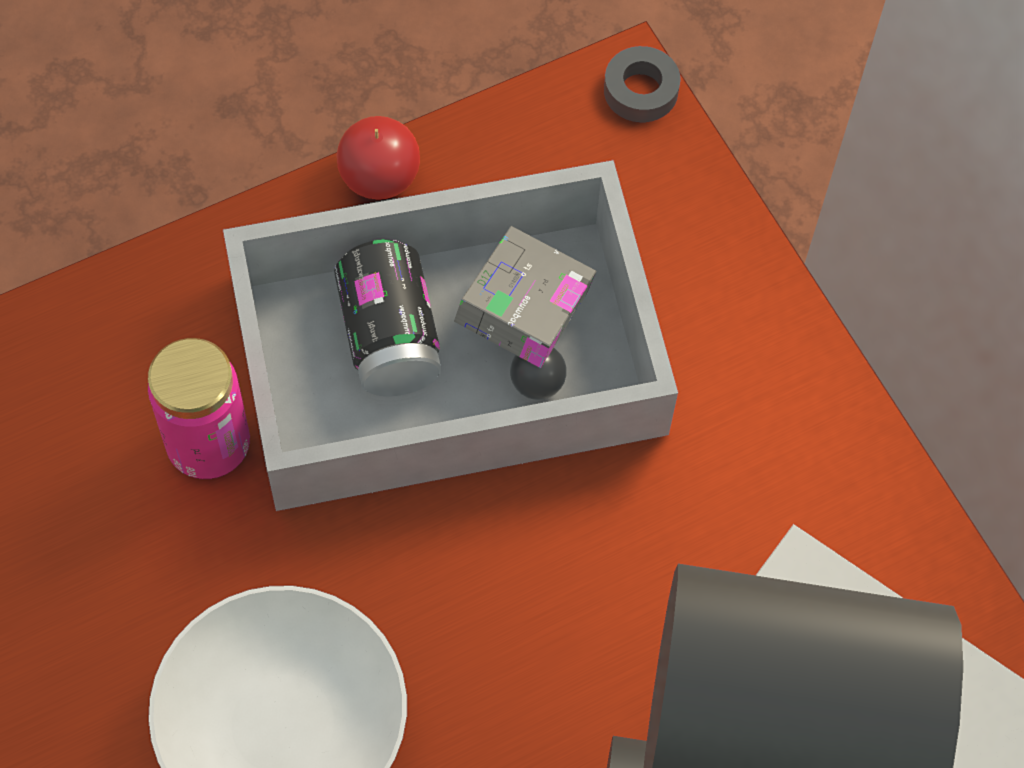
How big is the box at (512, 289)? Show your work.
Physical size ≈ 7.5 cm
Opposite edges: (480, 272), (569, 320)
Apparent size = √((569 − 480)² + (320 − 272)²) = 101 px
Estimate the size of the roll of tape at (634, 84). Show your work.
Physical size ≈ 6.1 cm
Opposite edges: (604, 84), (679, 84)
Apparent size = 679 − 604 = 75 px
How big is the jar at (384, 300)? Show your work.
Physical size ≈ 11.7 cm
Opposite edges: (371, 241), (405, 393)
Apparent size = √((405 − 371)² + (393 − 241)²) = 156 px
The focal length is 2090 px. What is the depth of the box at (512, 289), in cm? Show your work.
Depth = focal length × physical size / apparent size = 2090 × 7.5 / 101 = 155.2 cm
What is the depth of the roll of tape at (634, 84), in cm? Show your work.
Depth = focal length × physical size / apparent size = 2090 × 6.1 / 75 = 170.0 cm
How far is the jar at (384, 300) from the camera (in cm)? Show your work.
Depth = focal length × physical size / apparent size = 2090 × 11.7 / 156 = 156.8 cm
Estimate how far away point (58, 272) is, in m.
1.63
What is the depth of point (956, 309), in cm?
208.7
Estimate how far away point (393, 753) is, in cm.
142.7
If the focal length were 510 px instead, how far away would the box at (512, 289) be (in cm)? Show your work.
Depth = focal length × physical size / apparent size = 510 × 7.5 / 101 = 37.9 cm
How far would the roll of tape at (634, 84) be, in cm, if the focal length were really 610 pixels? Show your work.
Depth = focal length × physical size / apparent size = 610 × 6.1 / 75 = 49.6 cm
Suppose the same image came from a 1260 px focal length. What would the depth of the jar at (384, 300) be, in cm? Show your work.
Depth = focal length × physical size / apparent size = 1260 × 11.7 / 156 = 94.5 cm
